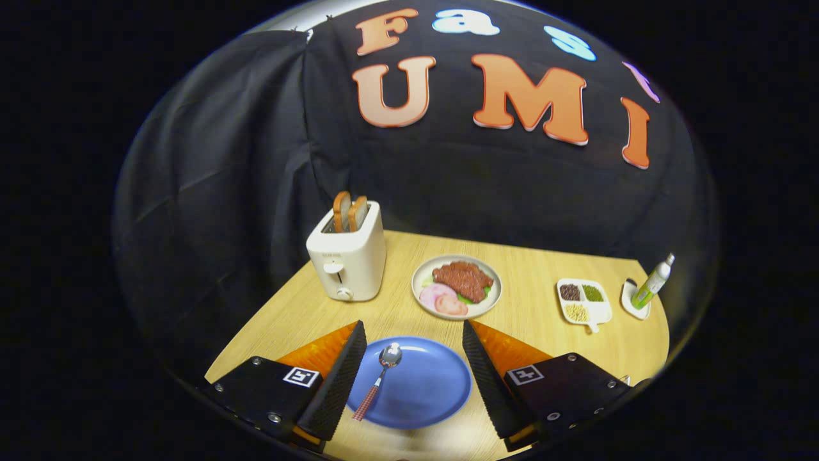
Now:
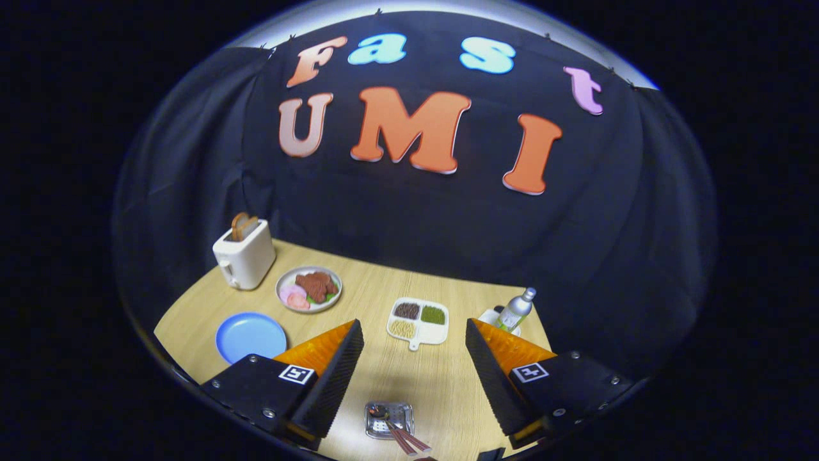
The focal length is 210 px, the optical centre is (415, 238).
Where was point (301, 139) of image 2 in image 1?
[395, 107]
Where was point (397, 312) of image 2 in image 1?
[564, 296]
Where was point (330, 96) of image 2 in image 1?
[431, 59]
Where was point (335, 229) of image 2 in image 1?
[452, 210]
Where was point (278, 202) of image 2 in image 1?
[360, 187]
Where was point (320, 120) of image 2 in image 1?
[424, 84]
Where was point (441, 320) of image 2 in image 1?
[601, 297]
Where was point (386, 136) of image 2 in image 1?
[514, 103]
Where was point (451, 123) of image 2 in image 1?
[576, 97]
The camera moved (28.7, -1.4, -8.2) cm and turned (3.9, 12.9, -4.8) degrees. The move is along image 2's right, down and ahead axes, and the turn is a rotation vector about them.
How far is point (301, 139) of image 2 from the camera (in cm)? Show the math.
Same point in image 1: (395, 107)
Lens distortion: too large to triangulate
Depth ~ 61.3 cm
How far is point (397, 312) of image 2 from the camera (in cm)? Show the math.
Same point in image 1: (564, 296)
Lens distortion: too large to triangulate
Depth ~ 51.7 cm
